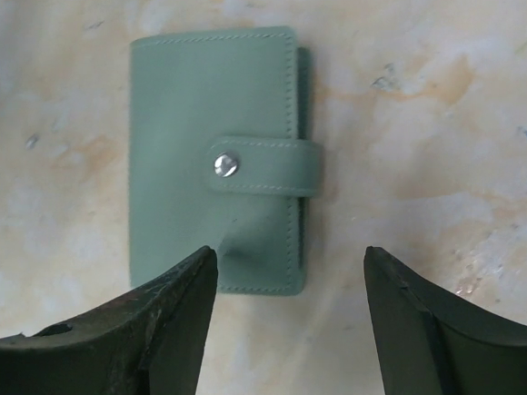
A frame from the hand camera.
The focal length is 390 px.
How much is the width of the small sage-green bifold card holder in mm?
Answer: 79
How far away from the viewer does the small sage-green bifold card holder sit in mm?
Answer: 151
